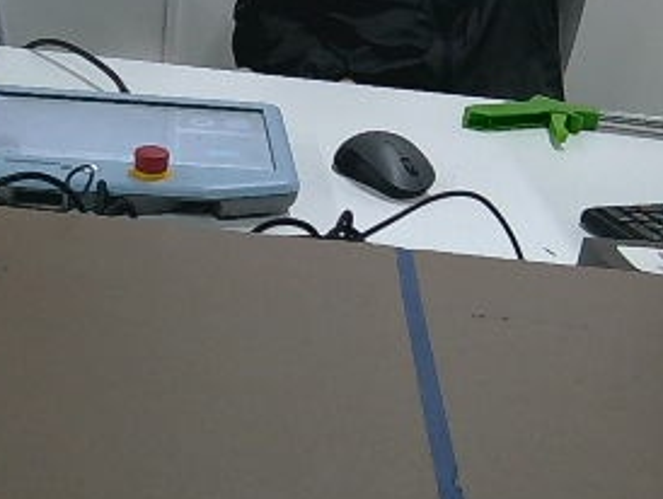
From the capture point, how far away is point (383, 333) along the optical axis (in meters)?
0.57

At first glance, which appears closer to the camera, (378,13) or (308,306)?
(308,306)

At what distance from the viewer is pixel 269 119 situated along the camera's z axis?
1066 mm

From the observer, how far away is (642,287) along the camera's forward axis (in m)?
0.66

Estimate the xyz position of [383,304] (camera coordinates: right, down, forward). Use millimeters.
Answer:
(27, 29, 595)

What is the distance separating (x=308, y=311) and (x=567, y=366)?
13.2cm

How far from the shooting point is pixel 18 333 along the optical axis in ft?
1.70

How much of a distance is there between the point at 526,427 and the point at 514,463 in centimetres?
3.1

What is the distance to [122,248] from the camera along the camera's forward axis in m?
0.61

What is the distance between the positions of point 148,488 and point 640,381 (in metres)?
0.26

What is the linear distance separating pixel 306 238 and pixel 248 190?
0.26 metres

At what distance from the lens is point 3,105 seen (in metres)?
1.02

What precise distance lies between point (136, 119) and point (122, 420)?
60.6cm

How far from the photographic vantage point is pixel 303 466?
455 millimetres

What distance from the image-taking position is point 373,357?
1.782ft

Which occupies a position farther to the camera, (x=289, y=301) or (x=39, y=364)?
(x=289, y=301)

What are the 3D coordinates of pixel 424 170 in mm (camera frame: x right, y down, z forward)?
(85, -72, 1029)

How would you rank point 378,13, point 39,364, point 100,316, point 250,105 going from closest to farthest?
point 39,364 < point 100,316 < point 250,105 < point 378,13

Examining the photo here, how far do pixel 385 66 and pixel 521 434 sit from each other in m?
1.18

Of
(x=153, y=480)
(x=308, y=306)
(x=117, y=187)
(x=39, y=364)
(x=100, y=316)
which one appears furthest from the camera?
(x=117, y=187)

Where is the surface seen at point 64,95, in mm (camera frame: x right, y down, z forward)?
(-255, -146, 1055)

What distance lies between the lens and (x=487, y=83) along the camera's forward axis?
1646 mm

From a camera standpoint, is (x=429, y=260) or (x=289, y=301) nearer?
(x=289, y=301)
